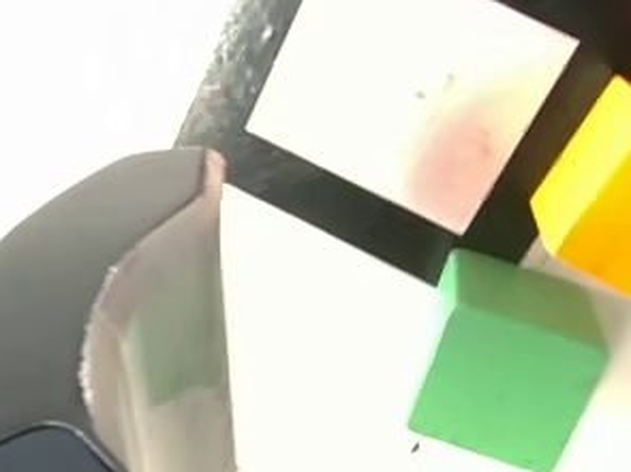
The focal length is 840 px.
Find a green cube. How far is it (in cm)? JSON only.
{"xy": [522, 357], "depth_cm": 20.9}
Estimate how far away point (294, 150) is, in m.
0.24
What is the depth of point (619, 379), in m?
0.24
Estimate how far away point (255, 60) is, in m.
0.24
